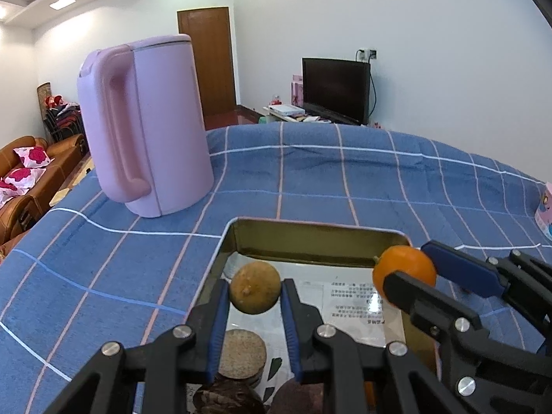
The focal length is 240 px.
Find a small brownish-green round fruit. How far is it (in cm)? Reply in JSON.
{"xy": [255, 287], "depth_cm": 10.8}
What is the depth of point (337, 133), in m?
0.33
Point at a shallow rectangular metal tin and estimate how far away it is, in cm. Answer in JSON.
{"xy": [315, 238], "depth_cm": 19.2}
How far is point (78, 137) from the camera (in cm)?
235.1
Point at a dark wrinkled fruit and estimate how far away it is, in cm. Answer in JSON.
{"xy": [228, 405], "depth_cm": 9.4}
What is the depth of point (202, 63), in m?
3.27
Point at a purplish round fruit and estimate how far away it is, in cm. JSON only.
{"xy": [296, 407], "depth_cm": 8.5}
